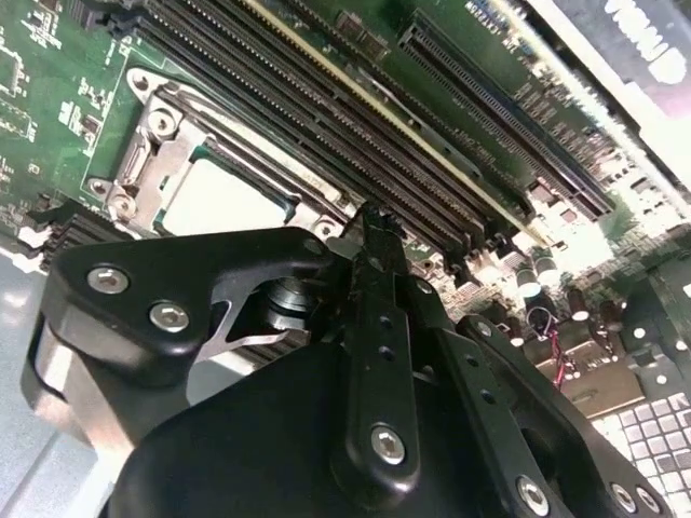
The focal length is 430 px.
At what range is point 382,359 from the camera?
0.080 m

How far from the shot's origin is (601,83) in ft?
0.197

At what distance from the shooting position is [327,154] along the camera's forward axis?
0.484ft

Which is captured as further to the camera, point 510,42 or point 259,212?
point 259,212

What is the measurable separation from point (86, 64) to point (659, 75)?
15.9 centimetres

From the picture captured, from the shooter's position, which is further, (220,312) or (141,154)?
(141,154)

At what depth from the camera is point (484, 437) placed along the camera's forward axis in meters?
0.071

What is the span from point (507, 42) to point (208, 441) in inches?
4.89

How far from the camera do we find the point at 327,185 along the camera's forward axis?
15.9 centimetres

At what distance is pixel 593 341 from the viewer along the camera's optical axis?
0.174m

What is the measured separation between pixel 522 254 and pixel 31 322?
21.0cm

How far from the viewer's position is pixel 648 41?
0.184ft

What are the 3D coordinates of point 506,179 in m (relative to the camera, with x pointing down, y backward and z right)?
(-0.027, -0.148, 0.057)

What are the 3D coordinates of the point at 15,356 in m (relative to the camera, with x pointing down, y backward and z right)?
(0.043, -0.181, -0.140)

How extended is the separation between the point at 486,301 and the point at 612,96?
13.4cm

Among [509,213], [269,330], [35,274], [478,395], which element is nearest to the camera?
[478,395]

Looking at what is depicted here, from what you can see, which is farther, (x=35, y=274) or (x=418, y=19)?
(x=35, y=274)

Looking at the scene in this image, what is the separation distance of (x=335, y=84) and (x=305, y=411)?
0.100m

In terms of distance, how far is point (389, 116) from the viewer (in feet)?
0.445

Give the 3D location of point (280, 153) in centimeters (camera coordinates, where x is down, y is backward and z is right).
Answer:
(-3.7, -15.2, -2.2)

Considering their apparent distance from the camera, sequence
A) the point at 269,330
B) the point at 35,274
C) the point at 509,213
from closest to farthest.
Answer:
the point at 269,330 < the point at 509,213 < the point at 35,274

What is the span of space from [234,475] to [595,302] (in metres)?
0.172

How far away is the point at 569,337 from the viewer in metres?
0.181
